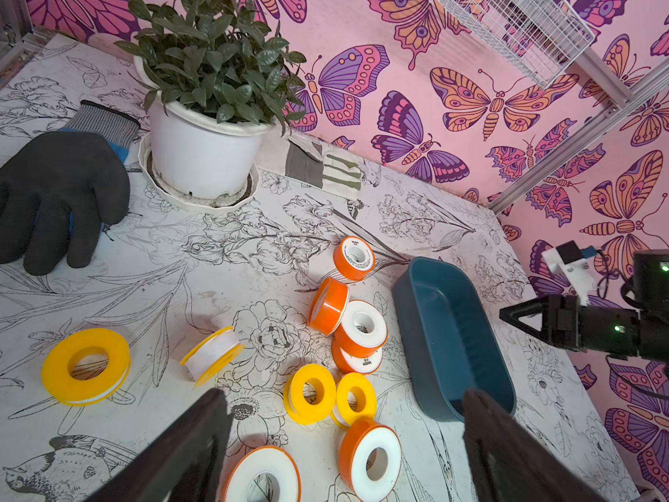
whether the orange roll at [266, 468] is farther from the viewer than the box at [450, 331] No.
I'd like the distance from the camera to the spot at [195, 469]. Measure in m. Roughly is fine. 0.08 m.
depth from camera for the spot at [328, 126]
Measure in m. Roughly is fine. 0.65 m.
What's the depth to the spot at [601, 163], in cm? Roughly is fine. 71 cm.
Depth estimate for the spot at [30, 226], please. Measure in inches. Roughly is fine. 12 in.
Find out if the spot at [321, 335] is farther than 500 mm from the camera No.
